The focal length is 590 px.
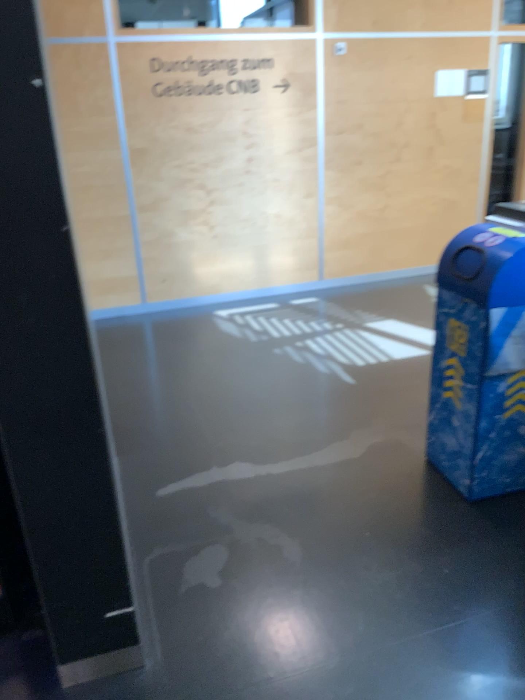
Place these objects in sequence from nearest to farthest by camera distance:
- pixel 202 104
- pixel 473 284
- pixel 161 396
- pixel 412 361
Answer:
pixel 473 284
pixel 161 396
pixel 412 361
pixel 202 104

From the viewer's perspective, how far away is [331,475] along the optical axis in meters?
2.69

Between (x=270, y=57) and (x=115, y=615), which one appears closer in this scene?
(x=115, y=615)

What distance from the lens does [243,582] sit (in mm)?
2098

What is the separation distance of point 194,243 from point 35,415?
145 inches

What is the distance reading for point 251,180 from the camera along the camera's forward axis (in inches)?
195

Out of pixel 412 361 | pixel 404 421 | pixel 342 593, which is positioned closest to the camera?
pixel 342 593

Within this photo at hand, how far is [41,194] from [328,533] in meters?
1.67

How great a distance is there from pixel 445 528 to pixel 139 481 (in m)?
1.35

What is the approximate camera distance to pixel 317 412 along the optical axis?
324 cm

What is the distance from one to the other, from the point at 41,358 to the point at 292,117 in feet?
13.3

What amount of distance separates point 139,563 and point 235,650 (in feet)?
1.76

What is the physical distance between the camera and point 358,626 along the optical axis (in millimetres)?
1904

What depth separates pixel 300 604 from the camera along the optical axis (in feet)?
6.55

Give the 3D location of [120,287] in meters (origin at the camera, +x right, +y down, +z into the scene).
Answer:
(-1.19, -0.46, 4.96)

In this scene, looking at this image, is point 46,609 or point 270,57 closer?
point 46,609

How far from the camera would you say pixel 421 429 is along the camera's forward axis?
9.96 feet

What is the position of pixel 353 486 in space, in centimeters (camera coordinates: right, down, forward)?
(40, 64, 260)

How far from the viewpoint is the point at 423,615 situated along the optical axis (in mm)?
1936

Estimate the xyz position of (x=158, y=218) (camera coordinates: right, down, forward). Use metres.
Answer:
(-0.84, -1.01, 4.83)

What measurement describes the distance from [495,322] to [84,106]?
3.50 m

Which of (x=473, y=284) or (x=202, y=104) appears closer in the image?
(x=473, y=284)

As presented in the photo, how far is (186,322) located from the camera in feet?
15.6
